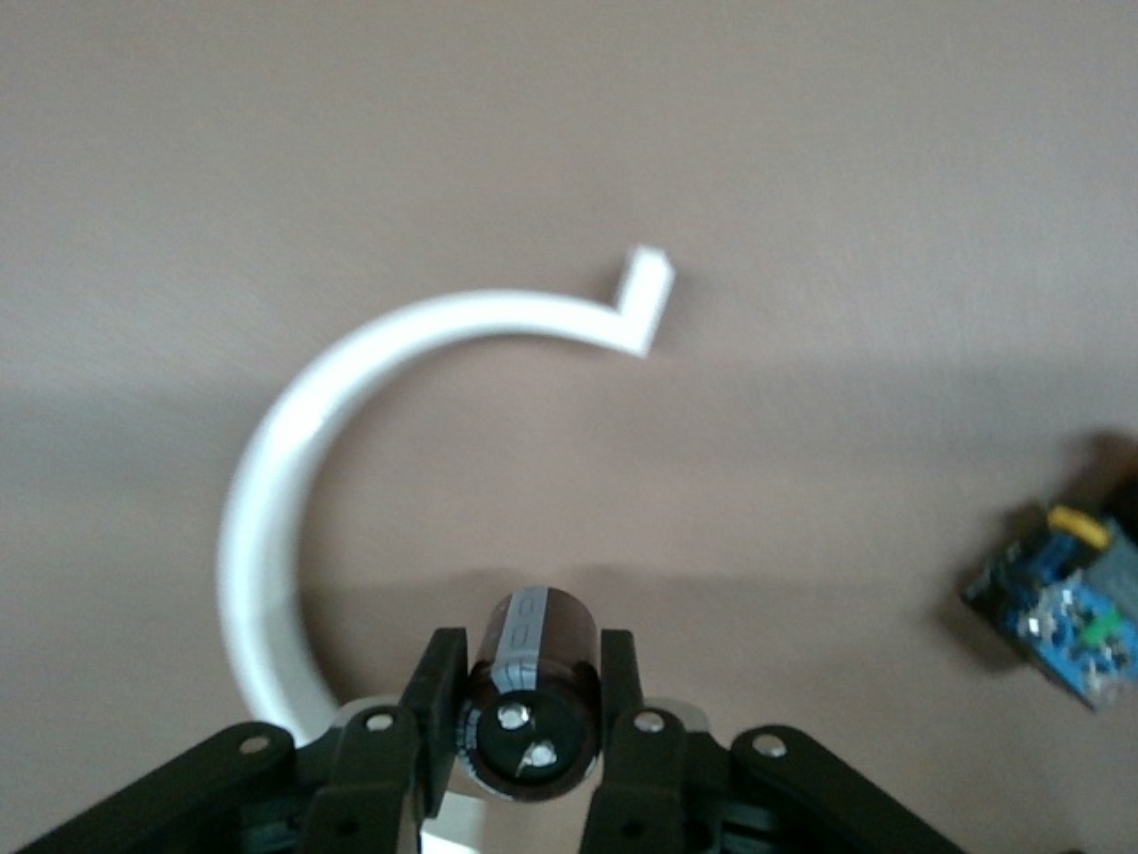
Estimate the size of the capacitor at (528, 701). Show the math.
Real span ≈ 4.9 cm
Edges: (528, 588), (528, 799)
Span in the image = 799 - 588 = 211 px
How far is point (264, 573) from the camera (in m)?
0.187
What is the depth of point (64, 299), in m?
0.198
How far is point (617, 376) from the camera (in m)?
0.203
